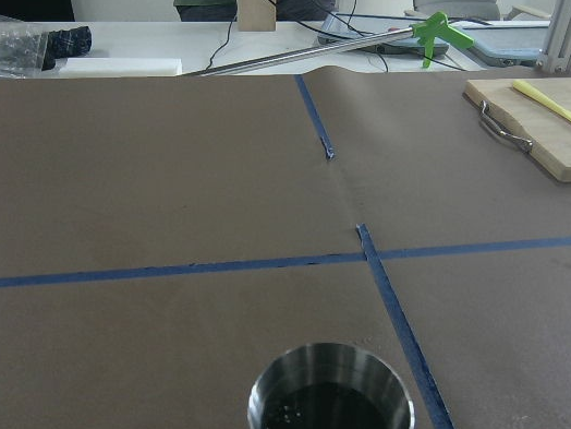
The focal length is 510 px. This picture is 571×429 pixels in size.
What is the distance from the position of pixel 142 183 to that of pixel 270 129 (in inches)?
6.42

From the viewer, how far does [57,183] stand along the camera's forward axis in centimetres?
46.3

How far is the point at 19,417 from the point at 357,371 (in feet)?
0.66

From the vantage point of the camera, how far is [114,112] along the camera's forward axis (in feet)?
1.94

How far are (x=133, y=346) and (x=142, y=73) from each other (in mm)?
701

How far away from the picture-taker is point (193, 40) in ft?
3.81

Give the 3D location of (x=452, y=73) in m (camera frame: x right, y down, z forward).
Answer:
(0.243, -0.204, 0.725)

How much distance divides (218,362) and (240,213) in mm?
154

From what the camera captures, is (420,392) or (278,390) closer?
(278,390)

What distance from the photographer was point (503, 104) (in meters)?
0.59

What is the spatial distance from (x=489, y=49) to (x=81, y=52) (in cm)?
85.6

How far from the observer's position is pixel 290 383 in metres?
0.17

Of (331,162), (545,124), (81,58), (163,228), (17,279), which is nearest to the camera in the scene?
(17,279)

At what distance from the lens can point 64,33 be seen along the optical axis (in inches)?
40.59

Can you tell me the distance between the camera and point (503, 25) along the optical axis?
48.96 inches

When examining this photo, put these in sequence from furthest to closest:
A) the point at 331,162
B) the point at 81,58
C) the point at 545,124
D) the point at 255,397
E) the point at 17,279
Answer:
the point at 81,58 > the point at 545,124 > the point at 331,162 > the point at 17,279 > the point at 255,397

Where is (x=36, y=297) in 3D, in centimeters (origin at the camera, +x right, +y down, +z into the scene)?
(-16.6, 5.5, 34.5)

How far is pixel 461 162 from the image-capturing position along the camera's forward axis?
19.99 inches

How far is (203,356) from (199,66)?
0.82m

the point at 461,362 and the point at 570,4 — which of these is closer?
the point at 461,362

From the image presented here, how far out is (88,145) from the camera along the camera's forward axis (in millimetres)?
523

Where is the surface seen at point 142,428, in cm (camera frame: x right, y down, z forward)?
(-7.4, 11.1, 26.7)

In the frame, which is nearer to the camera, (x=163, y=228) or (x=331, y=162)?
(x=163, y=228)
